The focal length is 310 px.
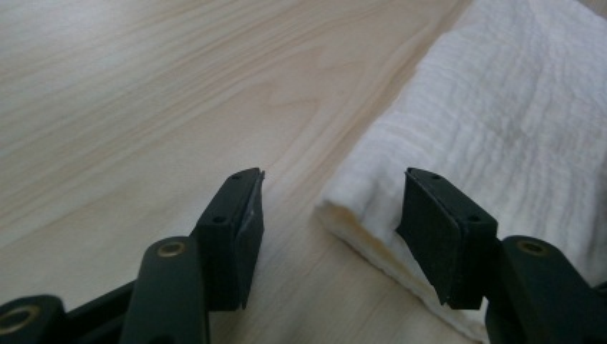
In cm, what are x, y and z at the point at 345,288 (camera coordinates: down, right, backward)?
(4.2, 1.5, -11.2)

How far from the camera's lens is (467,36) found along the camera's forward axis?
0.200 metres

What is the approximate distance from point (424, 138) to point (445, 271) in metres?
0.084

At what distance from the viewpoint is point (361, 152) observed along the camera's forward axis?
5.22 inches

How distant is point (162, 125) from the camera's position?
0.409 ft

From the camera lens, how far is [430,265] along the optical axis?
0.081 m

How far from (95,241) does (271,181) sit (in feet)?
0.206

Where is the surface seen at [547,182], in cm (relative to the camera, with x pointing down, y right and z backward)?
(0.5, 12.4, -15.7)

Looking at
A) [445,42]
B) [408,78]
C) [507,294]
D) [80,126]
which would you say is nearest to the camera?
[507,294]

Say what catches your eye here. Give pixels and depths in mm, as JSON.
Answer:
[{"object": "white cloth", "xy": [500, 135], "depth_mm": 163}]

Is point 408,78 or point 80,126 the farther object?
point 408,78

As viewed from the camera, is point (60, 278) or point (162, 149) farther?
point (162, 149)

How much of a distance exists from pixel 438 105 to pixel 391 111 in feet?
0.085

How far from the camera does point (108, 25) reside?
5.58 inches

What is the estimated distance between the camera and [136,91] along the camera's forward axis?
129 mm

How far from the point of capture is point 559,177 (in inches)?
6.32

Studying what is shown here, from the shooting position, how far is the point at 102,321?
0.060m

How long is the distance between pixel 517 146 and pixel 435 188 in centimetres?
11.2
